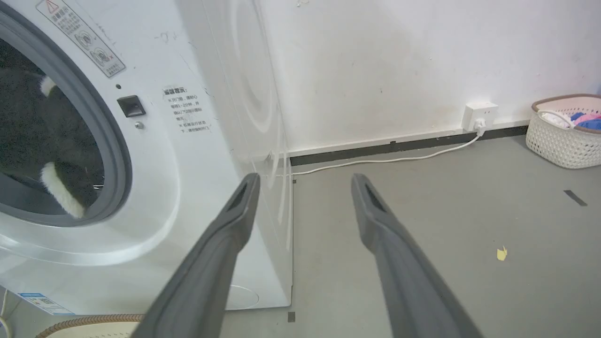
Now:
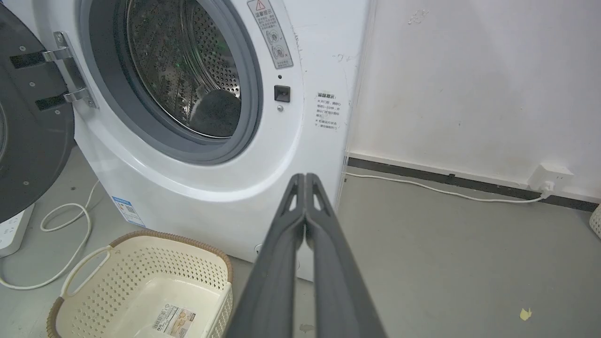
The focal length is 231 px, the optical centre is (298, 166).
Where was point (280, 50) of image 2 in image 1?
[101, 54]
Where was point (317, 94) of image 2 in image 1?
[163, 92]
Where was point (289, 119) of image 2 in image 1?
[156, 135]
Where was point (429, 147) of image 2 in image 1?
[362, 122]
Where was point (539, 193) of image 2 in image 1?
[475, 133]
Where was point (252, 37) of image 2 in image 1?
[63, 48]
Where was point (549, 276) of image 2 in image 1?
[511, 207]
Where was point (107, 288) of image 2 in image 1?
out of view
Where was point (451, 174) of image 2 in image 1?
[393, 142]
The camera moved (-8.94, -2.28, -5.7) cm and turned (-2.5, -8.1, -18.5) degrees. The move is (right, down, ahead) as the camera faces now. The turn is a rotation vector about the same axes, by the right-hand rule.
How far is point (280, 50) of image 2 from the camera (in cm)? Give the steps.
Match in image 1: (101, 54)
Lens distortion: too large to triangulate
Depth by eye ≈ 28.5 cm
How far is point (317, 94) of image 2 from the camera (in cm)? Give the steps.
Match in image 1: (163, 92)
Lens distortion: small
Corrected for the turn = (163, 92) rotated by (2.5, 8.1, 18.5) degrees = (231, 53)
Disparity in x = 231 - 317 = -86 px
Pixels from centre = 231 - 298 = -67 px
Depth = (focal length · move right - pixels from centre · move ahead) / disparity = (231 · (-8.94) - (-67) · (-5.7)) / (-86) = (-2065.14 - 381.9) / (-86) = -2447.04 / (-86) = 28.5 cm
